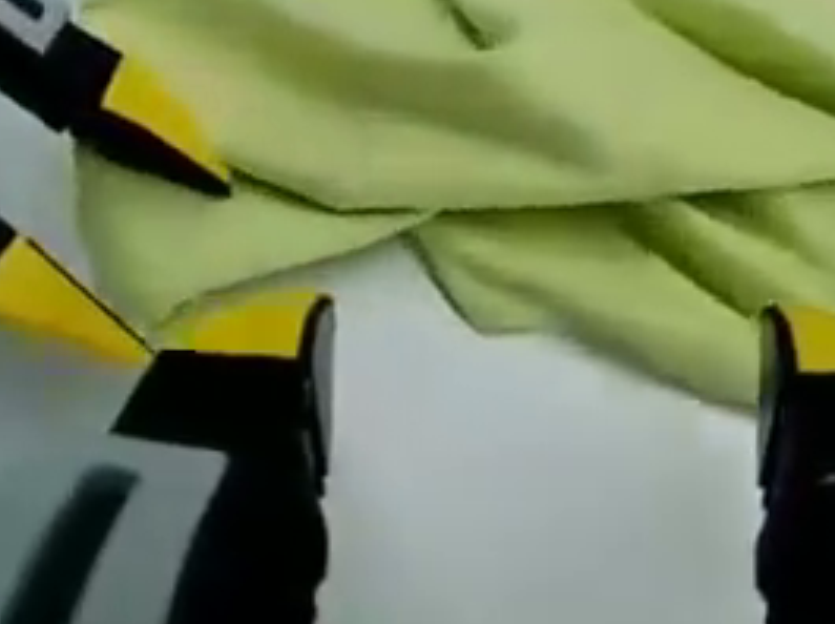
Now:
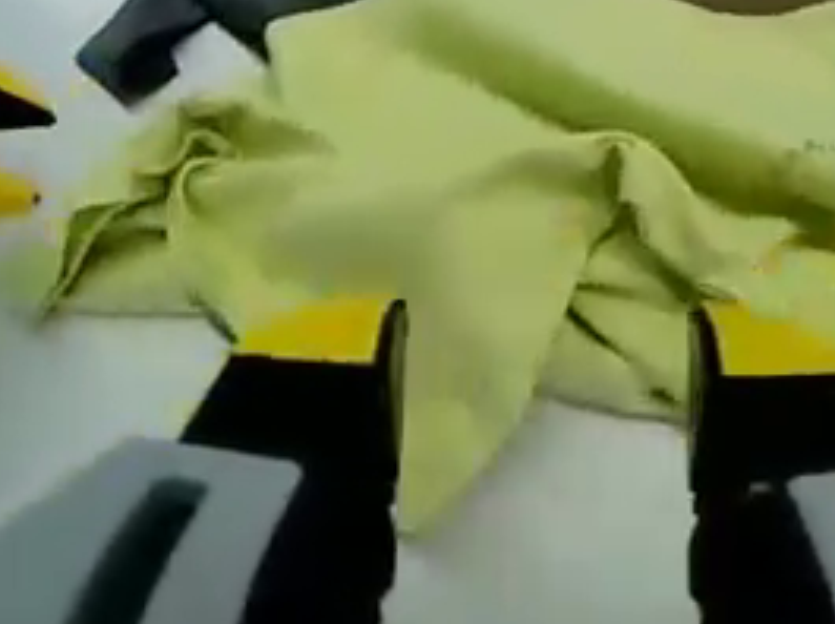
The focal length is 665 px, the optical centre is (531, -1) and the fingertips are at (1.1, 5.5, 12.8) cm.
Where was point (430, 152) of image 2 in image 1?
[580, 41]
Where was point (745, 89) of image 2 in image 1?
out of view
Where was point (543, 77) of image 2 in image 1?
[692, 8]
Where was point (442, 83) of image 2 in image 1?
out of view
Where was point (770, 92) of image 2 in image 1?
out of view
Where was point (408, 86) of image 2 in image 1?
out of view
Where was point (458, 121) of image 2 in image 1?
[610, 23]
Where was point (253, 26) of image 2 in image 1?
out of view
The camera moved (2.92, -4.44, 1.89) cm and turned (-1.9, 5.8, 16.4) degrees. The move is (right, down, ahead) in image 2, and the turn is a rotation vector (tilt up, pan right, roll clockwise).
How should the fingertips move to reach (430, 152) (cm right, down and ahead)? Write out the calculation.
Match in image 1: (580, 41)
Lens distortion: small
Without the rotation = (580, 41) rotated by (1.9, -5.8, -16.4) degrees = (520, 13)
Parallax in y = 13 - 152 = -139 px
Pixels from centre = 13 - (-1) = 14 px
Depth = (focal length * move down - pixels from centre * move ahead) / parallax = (665 * (-4.44) - 14 * 1.89) / (-139) = (-2952.6 - 26.46) / (-139) = -2979.06 / (-139) = 21.4 cm
Right of the camera ≈ -3.3 cm
Down from the camera ≈ 5.1 cm
From the fingertips = (right, down, depth) - fingertips = (-3.3, 5.1, 21.4) - (1.1, 5.5, 12.8) = (-4.4, -0.4, 8.6) cm
Would the fingertips close on that exact spot? no
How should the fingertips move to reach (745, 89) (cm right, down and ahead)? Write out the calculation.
Match in image 1: out of view, so can't triangulate
Depth by eye ≈ 19.4 cm
Right of the camera ≈ 6.5 cm
Down from the camera ≈ 2.8 cm
From the fingertips = (right, down, depth) - fingertips = (6.5, 2.8, 19.4) - (1.1, 5.5, 12.8) = (5.4, -2.7, 6.6) cm
Would the fingertips close on that exact spot? no
